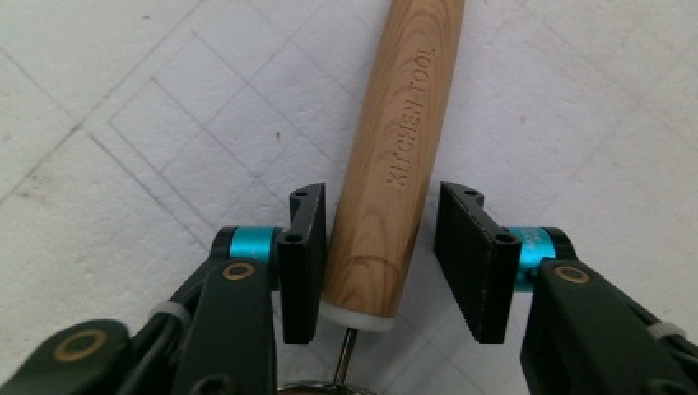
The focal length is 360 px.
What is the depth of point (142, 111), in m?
0.113
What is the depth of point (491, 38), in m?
0.113
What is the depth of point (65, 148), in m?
0.112
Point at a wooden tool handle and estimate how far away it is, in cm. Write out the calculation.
Position in the image: (395, 140)
Edges: (353, 151), (430, 169)
Size in the image = sqrt((430 - 353)**2 + (169 - 151)**2) = 79 px
Real size ~ 1.8 cm
Depth = focal length * real size / size in the image = 360 * 1.8 / 79 = 8.2 cm
